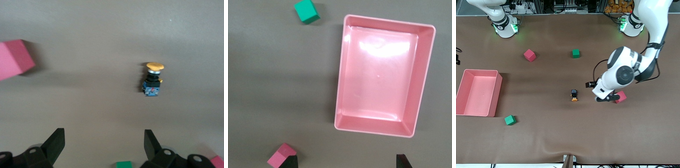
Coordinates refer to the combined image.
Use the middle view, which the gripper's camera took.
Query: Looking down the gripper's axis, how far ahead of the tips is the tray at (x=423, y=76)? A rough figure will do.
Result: approx. 319 mm
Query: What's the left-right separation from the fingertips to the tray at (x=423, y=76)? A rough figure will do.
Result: right by 198 mm
